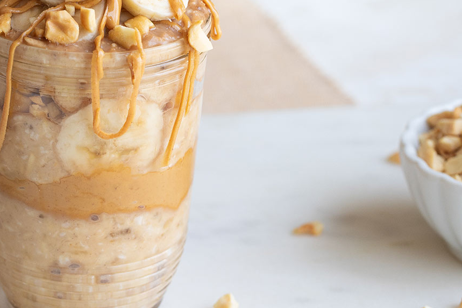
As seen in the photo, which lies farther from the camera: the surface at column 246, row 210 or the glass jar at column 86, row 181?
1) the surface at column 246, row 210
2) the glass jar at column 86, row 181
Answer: 1
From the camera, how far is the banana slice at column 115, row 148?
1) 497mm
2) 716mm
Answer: 1
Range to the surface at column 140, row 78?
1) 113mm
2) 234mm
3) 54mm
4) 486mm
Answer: 4
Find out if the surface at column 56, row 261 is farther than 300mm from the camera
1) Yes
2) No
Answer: 1
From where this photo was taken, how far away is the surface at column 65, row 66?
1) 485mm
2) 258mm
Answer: 1
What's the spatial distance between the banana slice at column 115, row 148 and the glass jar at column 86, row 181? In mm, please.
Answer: 14mm
